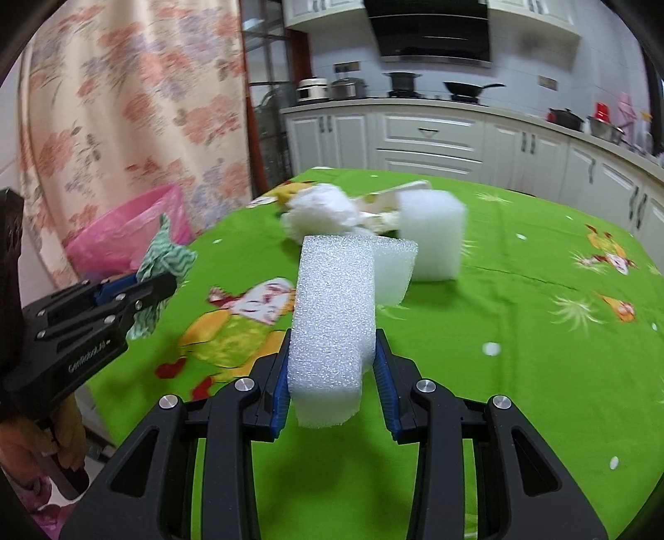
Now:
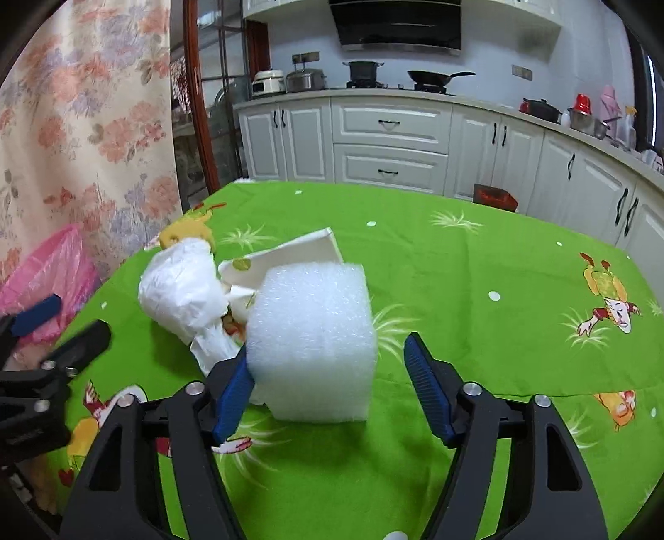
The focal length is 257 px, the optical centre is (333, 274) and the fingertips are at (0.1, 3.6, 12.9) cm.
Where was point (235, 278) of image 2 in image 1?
[364, 207]
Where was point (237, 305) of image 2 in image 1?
[367, 221]
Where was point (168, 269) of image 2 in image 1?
[319, 194]
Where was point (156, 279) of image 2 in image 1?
[314, 197]
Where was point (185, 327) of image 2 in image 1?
[339, 226]
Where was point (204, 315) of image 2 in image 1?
[352, 219]
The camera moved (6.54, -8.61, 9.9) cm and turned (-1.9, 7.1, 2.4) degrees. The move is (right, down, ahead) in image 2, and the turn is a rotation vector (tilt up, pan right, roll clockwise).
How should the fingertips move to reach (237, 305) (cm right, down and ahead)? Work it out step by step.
Match in image 1: (367, 221)
Lens distortion: small
Without the rotation = (367, 221) rotated by (1.9, -7.1, -2.4) degrees = (333, 212)
Parallax in x = 333 - 237 = 96 px
Pixels from centre = 333 - 333 = 0 px
Depth = (focal length * move right - pixels from centre * move ahead) / parallax = (257 * 6.54 - 0 * 9.9) / 96 = (1680.78 - 0) / 96 = 1680.78 / 96 = 17.5 cm
Right of the camera ~ -6.9 cm
Down from the camera ~ 2.3 cm
From the fingertips = (right, down, depth) - fingertips = (-6.9, 2.3, 17.5) - (0.1, 3.6, 12.9) = (-7.0, -1.3, 4.6) cm
Between the fingers? no
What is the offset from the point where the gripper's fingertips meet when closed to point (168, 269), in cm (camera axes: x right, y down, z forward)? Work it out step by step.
Match in image 1: (319, 194)
Lens distortion: too large to triangulate
Depth ~ 14.8 cm
Right of the camera ~ -11.3 cm
Down from the camera ~ -0.4 cm
From the fingertips = (right, down, depth) - fingertips = (-11.3, -0.4, 14.8) - (0.1, 3.6, 12.9) = (-11.4, -4.0, 1.9) cm
Between the fingers? no
